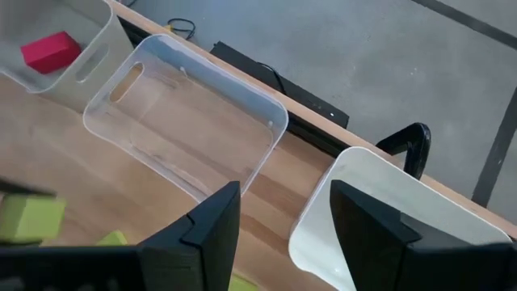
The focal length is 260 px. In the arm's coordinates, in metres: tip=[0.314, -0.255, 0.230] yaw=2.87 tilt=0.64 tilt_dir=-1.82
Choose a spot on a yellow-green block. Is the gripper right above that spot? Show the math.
Yellow-green block: pixel (31, 213)
Where the gripper would land: (275, 212)
Offset right in the image ≈ -0.196 m
Offset up in the image ≈ -0.007 m
Image right, in the arm's axes = (cos(yaw), sin(yaw)) = (cos(2.87), sin(2.87)) = (-0.963, 0.268)
Image up, in the arm's axes = (-sin(yaw), cos(yaw)) = (-0.268, -0.963)
Move = offset right * image right + offset up * image up = -0.196 * (-0.963, 0.268) + (-0.007) * (-0.268, -0.963) = (0.191, -0.046) m
Goal = tip + move = (0.314, -0.255) + (0.191, -0.046) = (0.505, -0.301) m
Length of the move = sqrt(0.191^2 + (-0.046)^2) = 0.196 m
Lined up (within 0.02 m)? 0.196 >= 0.02, so no
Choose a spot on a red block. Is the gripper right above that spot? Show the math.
Red block: pixel (49, 53)
Where the gripper would land: (275, 212)
Offset right in the image ≈ -0.312 m
Offset up in the image ≈ 0.212 m
Image right, in the arm's axes = (cos(yaw), sin(yaw)) = (cos(2.87), sin(2.87)) = (-0.963, 0.268)
Image up, in the arm's axes = (-sin(yaw), cos(yaw)) = (-0.268, -0.963)
Move = offset right * image right + offset up * image up = -0.312 * (-0.963, 0.268) + 0.212 * (-0.268, -0.963) = (0.244, -0.288) m
Goal = tip + move = (0.314, -0.255) + (0.244, -0.288) = (0.558, -0.543) m
Length of the move = sqrt(0.244^2 + (-0.288)^2) = 0.377 m
Lined up (within 0.02 m)? 0.377 >= 0.02, so no
